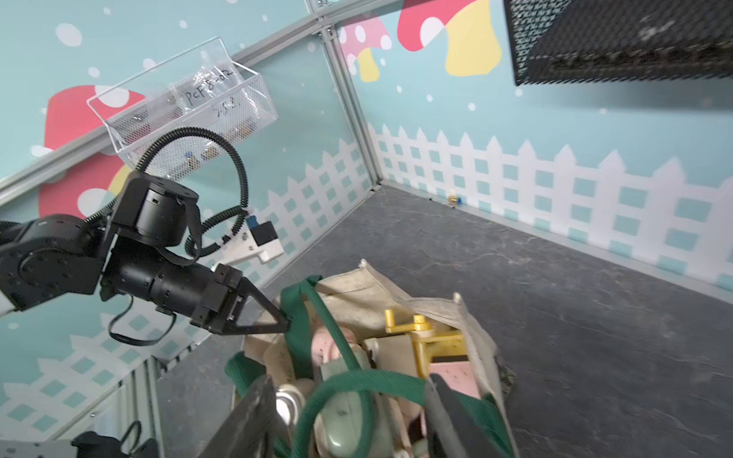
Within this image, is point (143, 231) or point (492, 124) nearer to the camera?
point (143, 231)

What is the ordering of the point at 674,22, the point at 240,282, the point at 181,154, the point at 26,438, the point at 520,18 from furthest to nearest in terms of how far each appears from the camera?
the point at 26,438 > the point at 181,154 > the point at 240,282 > the point at 520,18 > the point at 674,22

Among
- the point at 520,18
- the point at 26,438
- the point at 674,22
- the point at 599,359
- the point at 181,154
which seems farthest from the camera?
the point at 26,438

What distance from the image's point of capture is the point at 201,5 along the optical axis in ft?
1.81

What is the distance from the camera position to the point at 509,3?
259mm

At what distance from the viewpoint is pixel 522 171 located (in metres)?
0.56

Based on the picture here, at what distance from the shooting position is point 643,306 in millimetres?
433

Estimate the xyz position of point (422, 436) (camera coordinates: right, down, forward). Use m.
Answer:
(0.052, 0.184, 0.289)

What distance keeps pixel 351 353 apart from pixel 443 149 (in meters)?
0.51

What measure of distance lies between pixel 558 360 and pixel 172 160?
0.64 metres

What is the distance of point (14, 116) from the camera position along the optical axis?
1.450ft

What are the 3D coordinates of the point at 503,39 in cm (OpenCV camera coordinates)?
(20.3, -26.4, 46.1)

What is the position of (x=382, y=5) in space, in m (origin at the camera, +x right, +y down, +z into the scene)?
(0.027, -0.365, 0.530)

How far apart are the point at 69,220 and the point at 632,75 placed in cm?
50.6

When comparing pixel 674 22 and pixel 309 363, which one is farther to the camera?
pixel 309 363

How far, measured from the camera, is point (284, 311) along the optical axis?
36.9 cm

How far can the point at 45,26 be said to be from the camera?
438mm

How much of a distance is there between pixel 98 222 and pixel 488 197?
25.68 inches

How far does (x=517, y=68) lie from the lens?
0.29m

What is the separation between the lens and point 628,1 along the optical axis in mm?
231

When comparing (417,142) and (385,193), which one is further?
(385,193)

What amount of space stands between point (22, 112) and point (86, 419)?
1.878 ft

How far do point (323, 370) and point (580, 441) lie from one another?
11.89 inches
